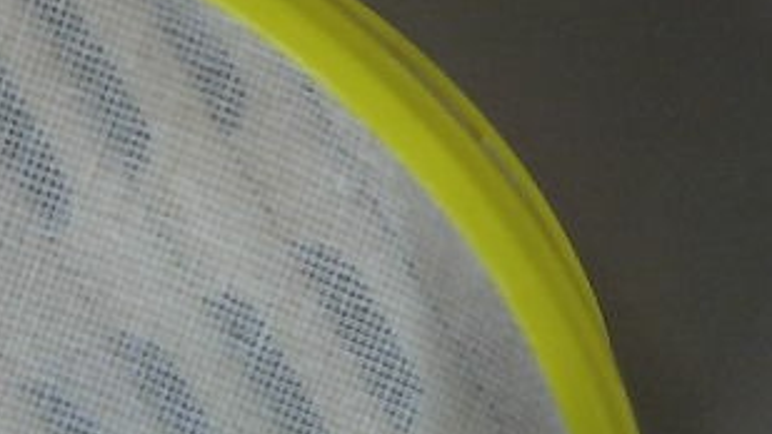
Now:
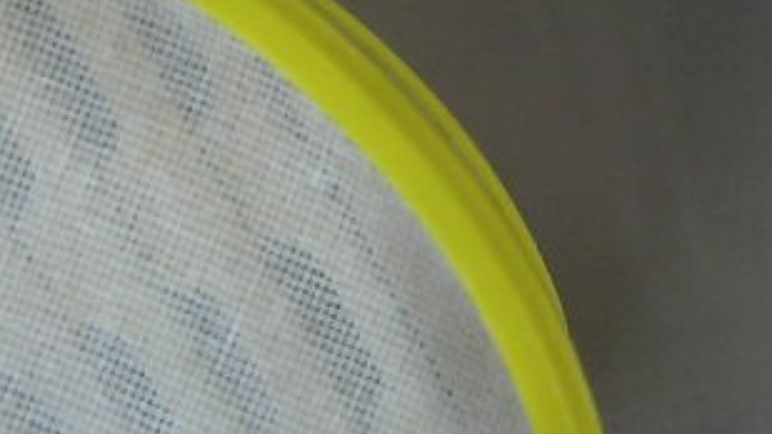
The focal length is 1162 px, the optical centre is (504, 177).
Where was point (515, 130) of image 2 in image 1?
[601, 225]
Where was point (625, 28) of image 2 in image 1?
[744, 139]
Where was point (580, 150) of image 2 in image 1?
[667, 261]
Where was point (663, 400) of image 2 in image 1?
out of view
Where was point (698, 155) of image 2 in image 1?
out of view
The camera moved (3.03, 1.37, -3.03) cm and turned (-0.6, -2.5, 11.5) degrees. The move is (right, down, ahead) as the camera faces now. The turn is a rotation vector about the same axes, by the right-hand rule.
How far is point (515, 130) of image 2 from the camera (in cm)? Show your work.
Match in image 1: (601, 225)
Lens distortion: small
Corrected for the turn = (601, 225) rotated by (0.6, 2.5, -11.5) degrees = (658, 188)
Shift in x = 658 - 515 = 143 px
Pixels from centre = 658 - 504 = 154 px
Depth = (focal length × move right - pixels from centre × move ahead) / shift = (1162 × 3.03 - 154 × (-3.03)) / 143 = (3520.86 - (-466.62)) / 143 = 3987.48 / 143 = 27.9 cm
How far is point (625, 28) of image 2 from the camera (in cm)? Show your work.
Match in image 1: (744, 139)
Lens distortion: small
Corrected for the turn = (744, 139) rotated by (0.6, 2.5, -11.5) degrees = (783, 74)
Shift in x = 783 - 625 = 158 px
Pixels from centre = 783 - 504 = 279 px
Depth = (focal length × move right - pixels from centre × move ahead) / shift = (1162 × 3.03 - 279 × (-3.03)) / 158 = (3520.86 - (-845.37)) / 158 = 4366.23 / 158 = 27.6 cm
